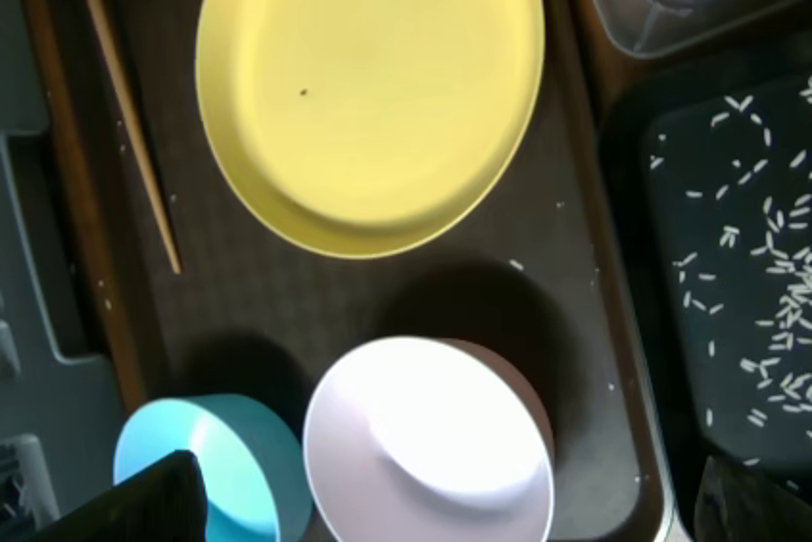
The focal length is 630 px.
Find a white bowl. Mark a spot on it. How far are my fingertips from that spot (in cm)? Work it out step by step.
Where the fingertips would meet: at (442, 508), depth: about 9.5 cm
White bowl: at (425, 443), depth: about 31.5 cm
Ahead = object depth - fingertip depth = 31.5 - 9.5 = 22.0 cm
Right of the fingertips: about -0.9 cm
Down from the fingertips: about 4.8 cm
Total distance = sqrt(ahead^2 + right^2 + down^2) = sqrt(22.0^2 + (-0.9)^2 + 4.8^2) = 22.5 cm
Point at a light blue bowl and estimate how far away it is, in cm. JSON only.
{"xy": [225, 427], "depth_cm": 31.2}
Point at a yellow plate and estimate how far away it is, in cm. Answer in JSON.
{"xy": [369, 33], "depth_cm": 30.0}
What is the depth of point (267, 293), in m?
0.35
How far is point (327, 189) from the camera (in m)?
0.32
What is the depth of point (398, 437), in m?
0.32
